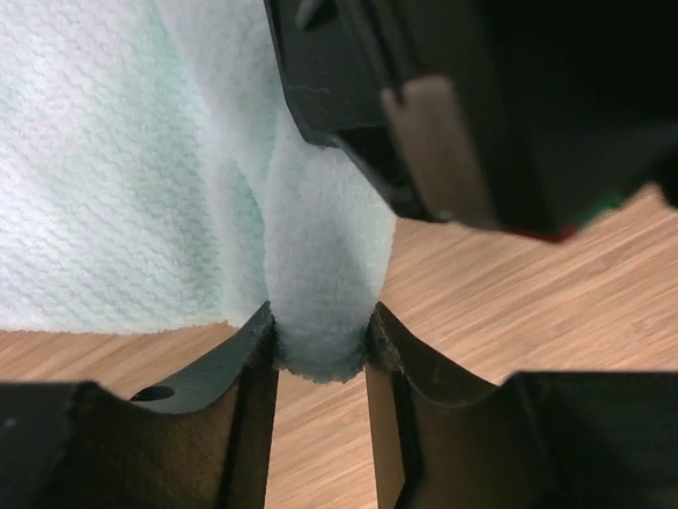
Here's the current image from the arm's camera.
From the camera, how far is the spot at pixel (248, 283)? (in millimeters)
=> Around 150 millimeters.
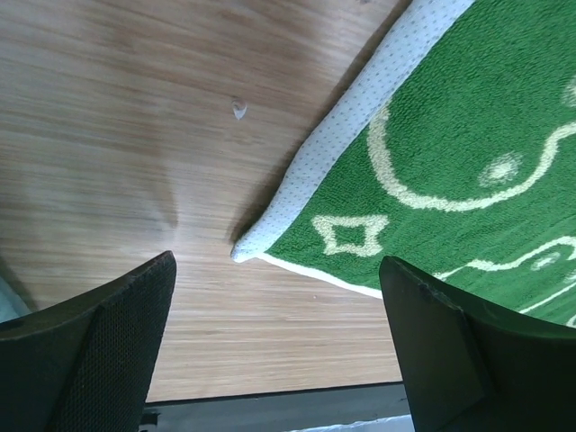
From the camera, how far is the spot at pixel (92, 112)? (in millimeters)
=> Around 110 millimeters.
